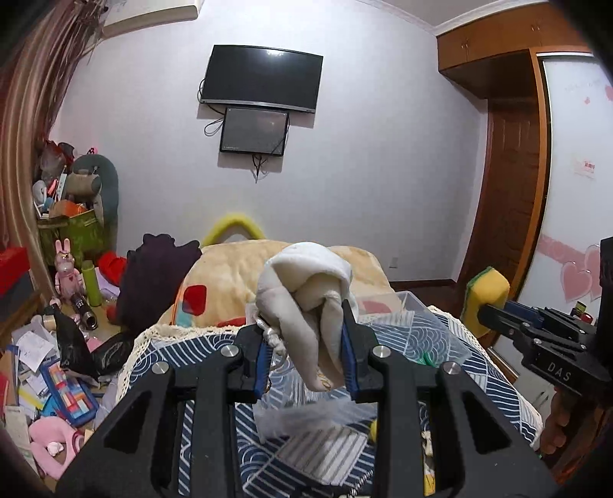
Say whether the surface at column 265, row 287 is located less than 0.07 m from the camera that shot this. No.
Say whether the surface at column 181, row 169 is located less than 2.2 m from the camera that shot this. Yes.
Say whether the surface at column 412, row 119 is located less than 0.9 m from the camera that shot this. No.
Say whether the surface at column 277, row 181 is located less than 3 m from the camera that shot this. Yes.
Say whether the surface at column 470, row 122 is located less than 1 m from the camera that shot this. No.
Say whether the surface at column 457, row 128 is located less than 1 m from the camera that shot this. No.
